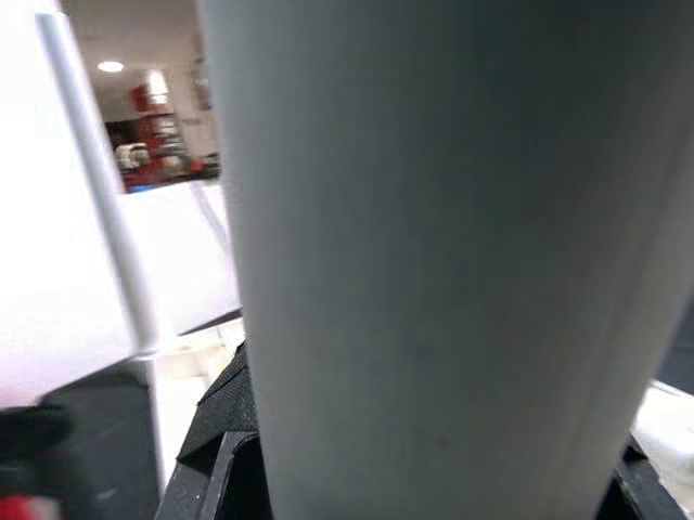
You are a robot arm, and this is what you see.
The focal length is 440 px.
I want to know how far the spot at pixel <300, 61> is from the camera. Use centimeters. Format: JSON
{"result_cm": 4}
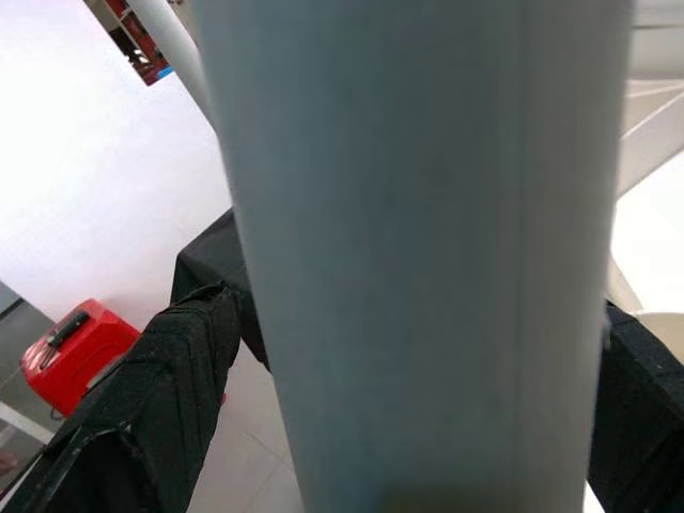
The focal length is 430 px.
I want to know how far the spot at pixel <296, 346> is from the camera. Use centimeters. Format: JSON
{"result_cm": 7}
